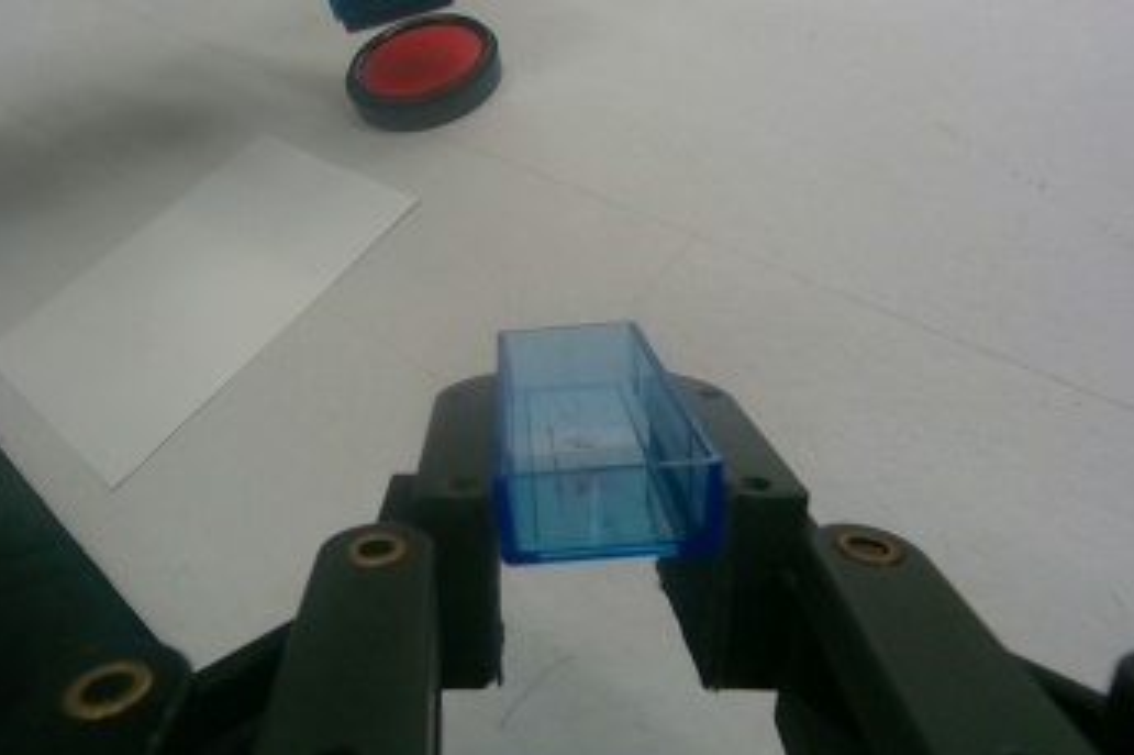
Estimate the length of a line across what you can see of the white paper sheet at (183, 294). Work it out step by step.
Real size ≈ 14.5 cm
Edge pixels: (51, 419), (325, 162)
Size in pixels = √((325 - 51)² + (419 - 162)²) = 376 px
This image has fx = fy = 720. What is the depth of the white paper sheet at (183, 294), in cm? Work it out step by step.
Depth = focal length · real size / size in pixels = 720 · 14.5 / 376 = 27.8 cm
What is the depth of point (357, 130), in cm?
31.2
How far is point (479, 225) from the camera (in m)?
0.264
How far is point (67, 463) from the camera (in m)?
0.238
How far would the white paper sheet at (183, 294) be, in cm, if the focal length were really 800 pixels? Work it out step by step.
Depth = focal length · real size / size in pixels = 800 · 14.5 / 376 = 30.9 cm
